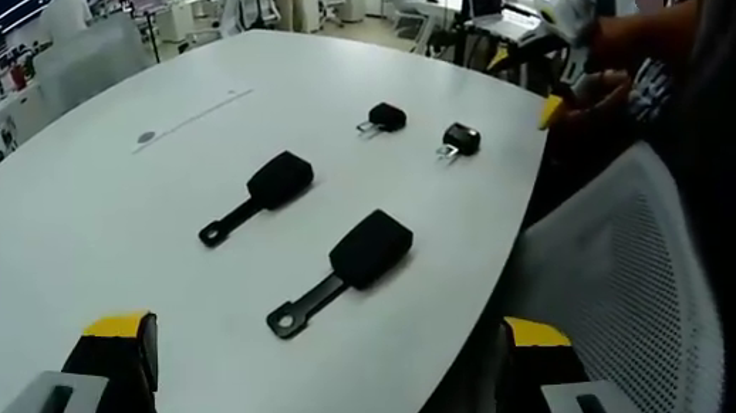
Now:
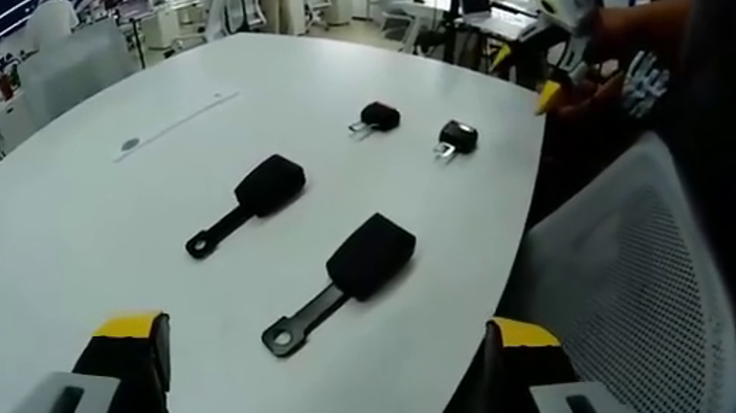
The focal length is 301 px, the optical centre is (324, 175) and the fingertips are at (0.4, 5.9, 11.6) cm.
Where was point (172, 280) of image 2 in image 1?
[183, 268]
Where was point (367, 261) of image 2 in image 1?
[368, 256]
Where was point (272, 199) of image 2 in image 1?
[281, 193]
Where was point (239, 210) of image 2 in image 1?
[250, 203]
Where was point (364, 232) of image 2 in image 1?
[364, 226]
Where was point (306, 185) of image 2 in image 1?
[314, 180]
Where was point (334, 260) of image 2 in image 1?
[336, 252]
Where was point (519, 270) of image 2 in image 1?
[512, 266]
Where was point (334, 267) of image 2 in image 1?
[336, 258]
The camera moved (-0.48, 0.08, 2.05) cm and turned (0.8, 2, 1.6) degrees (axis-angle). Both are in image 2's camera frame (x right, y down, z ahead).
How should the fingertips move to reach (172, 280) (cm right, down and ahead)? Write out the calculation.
Match in image 1: (183, 268)
Lens distortion: too large to triangulate
Estimated depth: about 26.2 cm
Right of the camera: about -15.3 cm
Down from the camera: about 10.6 cm
From the fingertips = (right, down, depth) - fingertips = (-15.3, 10.6, 26.2) - (0.4, 5.9, 11.6) = (-15.7, 4.7, 14.6) cm
Between the fingers? no
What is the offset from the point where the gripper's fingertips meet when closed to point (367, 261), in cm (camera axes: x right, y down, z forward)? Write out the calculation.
Match in image 1: (368, 256)
Lens distortion: small
With the camera's turn undone = (368, 256) rotated by (-0.8, -2, -1.6) degrees = (360, 259)
Shift in x = 360 - 367 = -7 px, too small to triangulate
Estimated depth: about 24.2 cm
Right of the camera: about 3.6 cm
Down from the camera: about 7.2 cm
From the fingertips = (right, down, depth) - fingertips = (3.6, 7.2, 24.2) - (0.4, 5.9, 11.6) = (3.2, 1.3, 12.6) cm
Between the fingers? no
